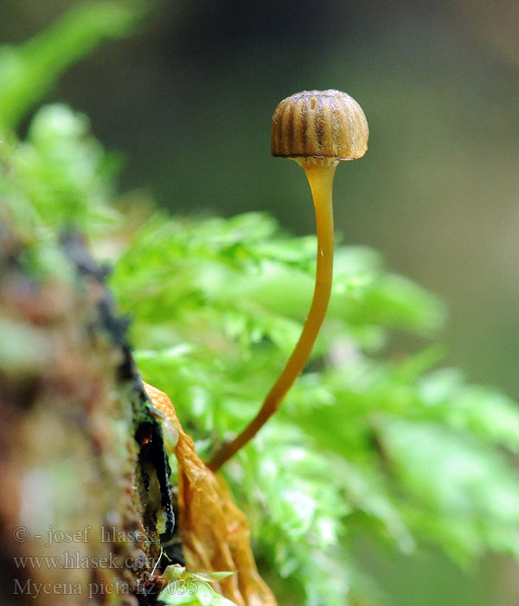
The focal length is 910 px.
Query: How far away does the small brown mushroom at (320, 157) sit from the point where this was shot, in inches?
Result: Estimated at 2.2 inches.
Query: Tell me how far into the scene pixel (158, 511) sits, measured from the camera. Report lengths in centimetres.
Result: Roughly 5.1 centimetres from the viewpoint.
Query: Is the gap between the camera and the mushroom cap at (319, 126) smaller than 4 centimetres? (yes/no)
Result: no
